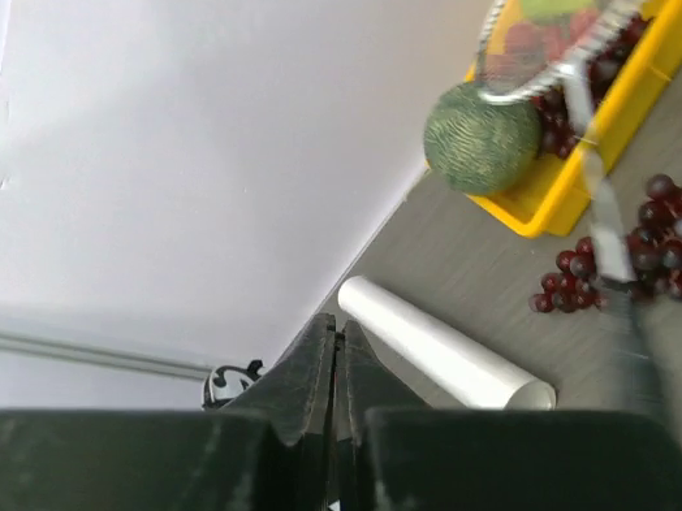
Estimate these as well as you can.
Less than 20 cm between the lens and the spot at pixel <4, 17>? Write 1 for yes and 0 for no.
0
Need depth of the round green fruit at <482, 139> from the camera. Measure in cm. Roughly is fine.
Somewhere near 49 cm.
Could you figure out which of the spot at pixel <67, 169> and the spot at pixel <551, 509> is farther away?
Looks like the spot at pixel <67, 169>.
I'd like the distance from the camera to the spot at pixel <503, 312>. Measure in cm. Roughly is fine.
Roughly 58 cm from the viewpoint.
Does the camera see the spot at pixel <604, 46> from a shorter distance than the spot at pixel <48, 476>? Write 1 for yes and 0 for no.
0
